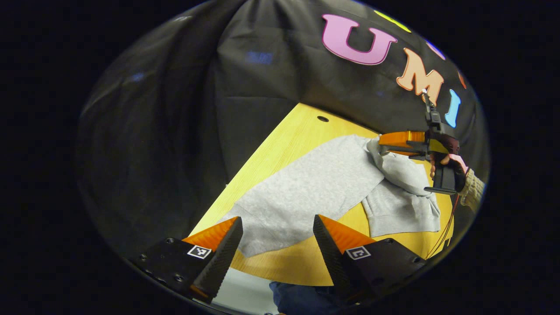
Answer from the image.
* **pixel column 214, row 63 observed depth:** 41.6 cm.
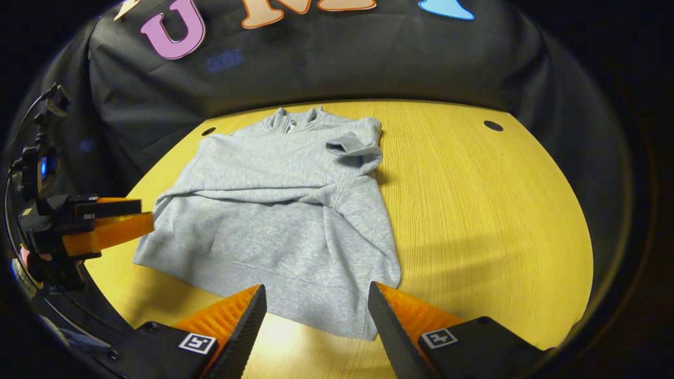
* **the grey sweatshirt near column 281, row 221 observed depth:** 26.0 cm.
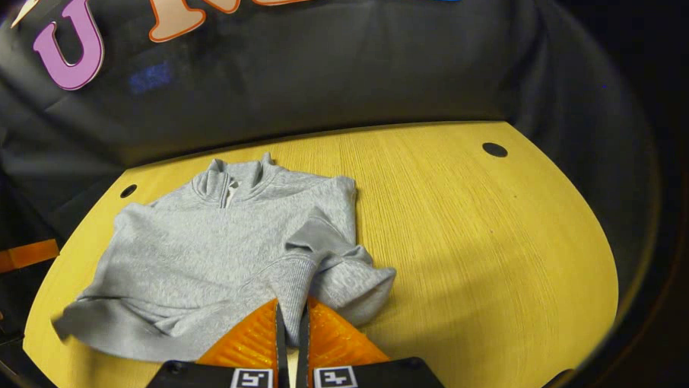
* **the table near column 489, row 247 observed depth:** 25.8 cm.
